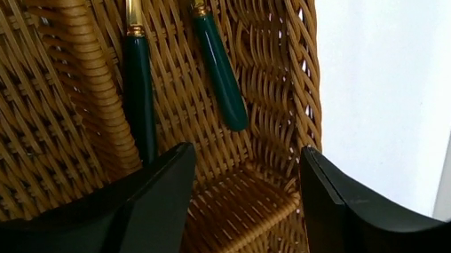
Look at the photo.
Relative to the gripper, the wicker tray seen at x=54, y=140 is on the left.
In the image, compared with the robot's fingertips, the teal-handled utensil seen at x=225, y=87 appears higher.
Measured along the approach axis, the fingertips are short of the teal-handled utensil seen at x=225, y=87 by 58 mm.
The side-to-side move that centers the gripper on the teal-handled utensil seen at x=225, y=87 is 13 mm to the left.
